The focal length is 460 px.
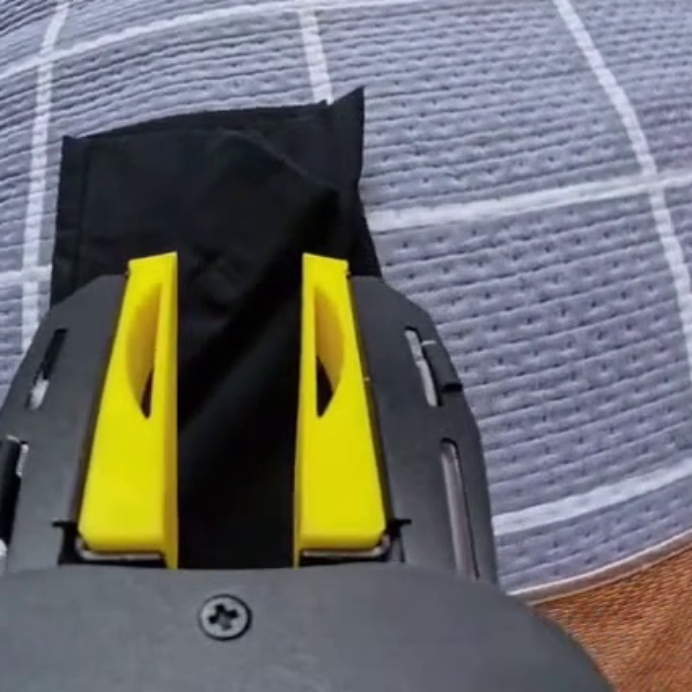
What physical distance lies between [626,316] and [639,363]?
0.024 m

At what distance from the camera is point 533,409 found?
21.0 centimetres

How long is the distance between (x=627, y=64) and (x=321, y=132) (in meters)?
0.200

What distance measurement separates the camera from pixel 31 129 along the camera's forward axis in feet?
0.715

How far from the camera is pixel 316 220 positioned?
209 millimetres

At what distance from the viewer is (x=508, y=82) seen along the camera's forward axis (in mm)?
223

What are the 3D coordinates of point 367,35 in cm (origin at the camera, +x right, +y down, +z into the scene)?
(1.9, -17.6, 22.5)

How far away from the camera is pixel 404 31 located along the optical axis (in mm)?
226

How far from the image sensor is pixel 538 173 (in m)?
0.218

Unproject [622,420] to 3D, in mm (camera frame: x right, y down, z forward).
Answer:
(138, 40, 209)

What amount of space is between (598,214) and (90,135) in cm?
28.3

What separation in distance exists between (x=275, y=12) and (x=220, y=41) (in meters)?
0.040

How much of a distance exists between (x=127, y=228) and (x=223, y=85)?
99 mm

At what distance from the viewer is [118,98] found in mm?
220

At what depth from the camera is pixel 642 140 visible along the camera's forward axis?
0.218 m

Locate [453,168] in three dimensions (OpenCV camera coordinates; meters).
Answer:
(0.057, -0.087, 0.218)

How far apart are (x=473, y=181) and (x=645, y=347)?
0.122 meters

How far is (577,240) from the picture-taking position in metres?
0.215
